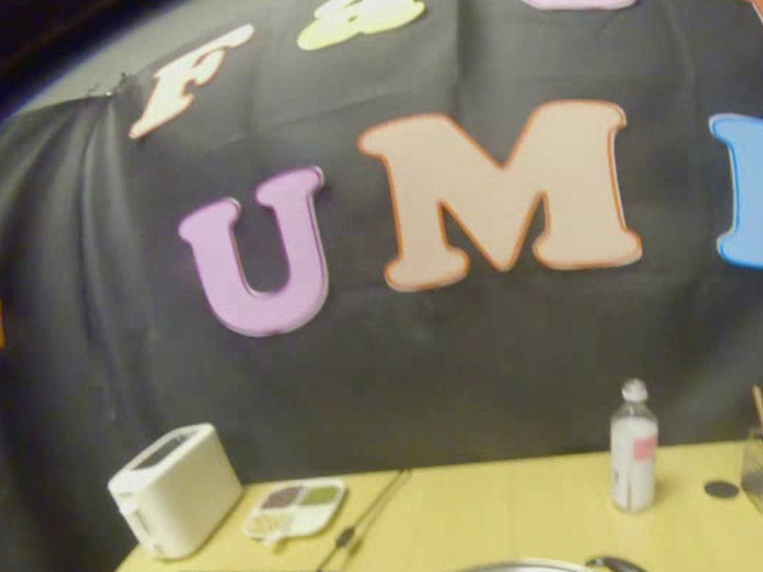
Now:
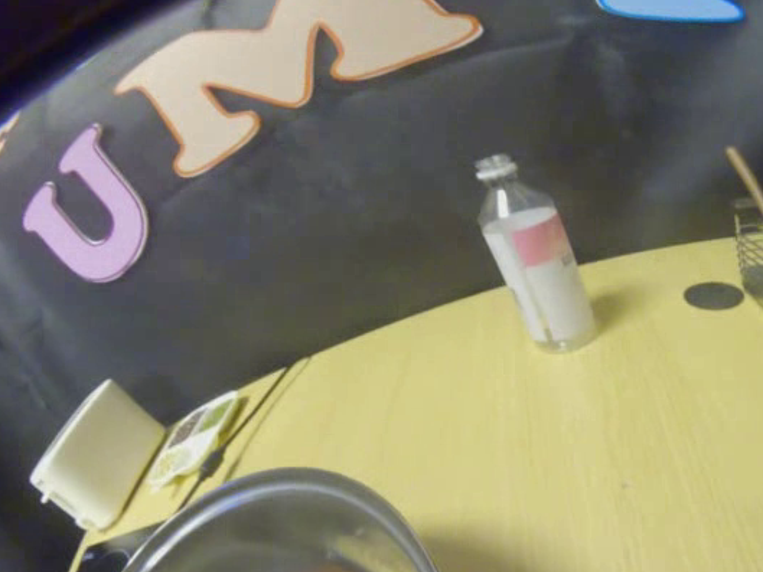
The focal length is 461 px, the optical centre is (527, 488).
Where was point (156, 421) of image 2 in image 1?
[237, 479]
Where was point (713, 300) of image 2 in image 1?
[721, 492]
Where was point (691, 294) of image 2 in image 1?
[708, 487]
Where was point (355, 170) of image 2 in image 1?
[516, 347]
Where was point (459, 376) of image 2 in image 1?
[564, 516]
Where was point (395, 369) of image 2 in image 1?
[508, 501]
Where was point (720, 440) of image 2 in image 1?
[732, 569]
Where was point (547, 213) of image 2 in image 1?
[653, 430]
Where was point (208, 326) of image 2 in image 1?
[334, 418]
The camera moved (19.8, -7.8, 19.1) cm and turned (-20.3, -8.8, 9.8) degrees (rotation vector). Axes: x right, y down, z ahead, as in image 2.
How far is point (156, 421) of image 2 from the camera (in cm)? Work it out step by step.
In image 1: (237, 479)
Lens distortion: too large to triangulate
Depth by eye ≈ 60.2 cm
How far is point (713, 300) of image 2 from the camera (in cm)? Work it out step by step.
In image 1: (721, 492)
Lens distortion: too large to triangulate
Depth by eye ≈ 35.7 cm
